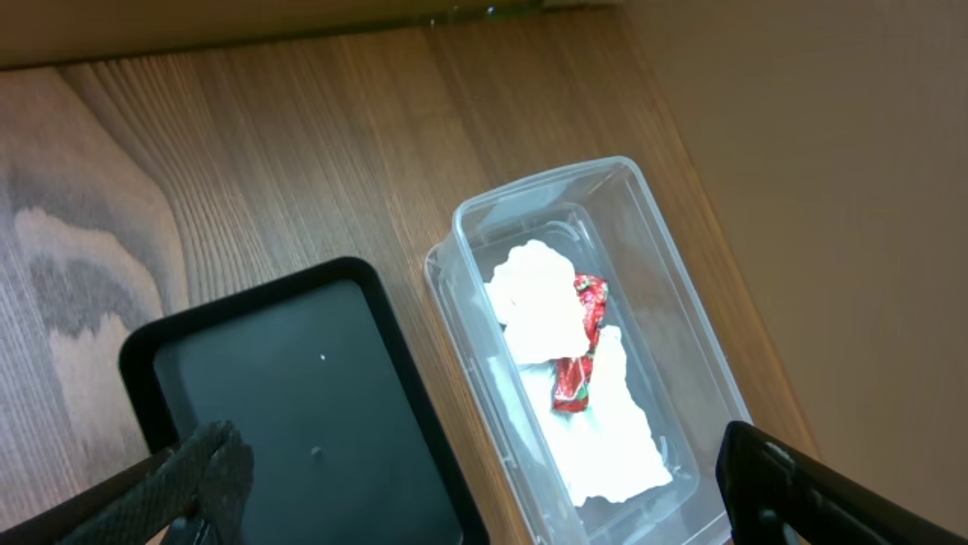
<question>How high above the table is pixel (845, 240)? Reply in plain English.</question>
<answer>It's 5.0 in up.</answer>
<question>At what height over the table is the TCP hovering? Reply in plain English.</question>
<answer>I'd estimate 13.3 in.</answer>
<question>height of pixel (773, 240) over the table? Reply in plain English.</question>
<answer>Its height is 2.2 in.</answer>
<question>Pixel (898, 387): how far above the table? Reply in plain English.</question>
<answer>It's 4.4 in up.</answer>
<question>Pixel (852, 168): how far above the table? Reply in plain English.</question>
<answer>Its height is 6.3 in.</answer>
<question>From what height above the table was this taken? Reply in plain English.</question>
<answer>The camera is at 17.1 in.</answer>
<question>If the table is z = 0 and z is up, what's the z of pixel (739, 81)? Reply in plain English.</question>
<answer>Its height is 3.8 in.</answer>
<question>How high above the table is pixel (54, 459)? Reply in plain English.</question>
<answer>Its height is 0.0 in.</answer>
